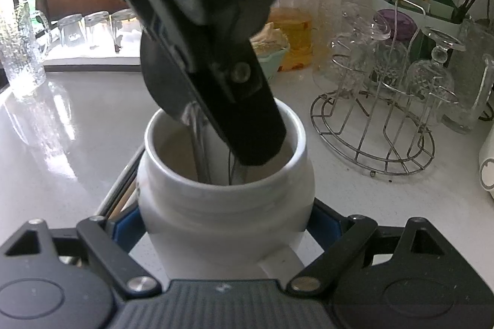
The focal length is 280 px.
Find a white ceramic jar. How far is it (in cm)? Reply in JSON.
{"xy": [206, 231], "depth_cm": 8.7}
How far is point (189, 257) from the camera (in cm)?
9.5
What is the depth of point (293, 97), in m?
0.372
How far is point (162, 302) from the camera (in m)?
0.049
